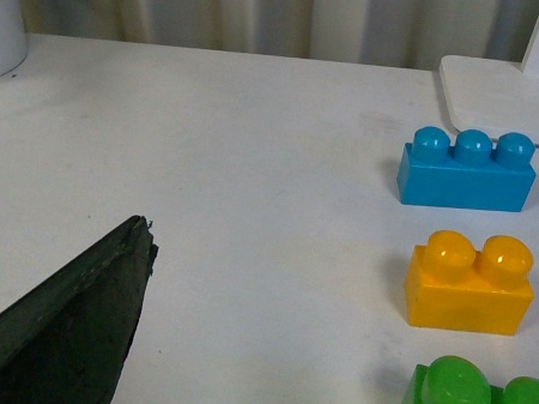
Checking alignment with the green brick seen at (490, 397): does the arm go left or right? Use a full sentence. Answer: The side of the gripper that the green brick seen at (490, 397) is on is the right.
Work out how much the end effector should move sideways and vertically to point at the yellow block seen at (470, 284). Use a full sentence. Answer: Before approaching the yellow block seen at (470, 284), the arm must first move 86mm to the right and 134mm down.
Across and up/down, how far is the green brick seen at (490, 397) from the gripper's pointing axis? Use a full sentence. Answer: The alignment correction needed for the green brick seen at (490, 397) in the gripper's frame is 72mm to the right and 127mm down.
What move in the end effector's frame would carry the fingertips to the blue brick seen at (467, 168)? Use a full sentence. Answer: In the end effector's own frame, reaching the blue brick seen at (467, 168) takes a move of 117mm to the right, 128mm down and 224mm forward.
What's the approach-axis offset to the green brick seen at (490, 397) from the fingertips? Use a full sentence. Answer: In the pointing direction, the distance still to close between the jaws and the green brick seen at (490, 397) is 43mm.
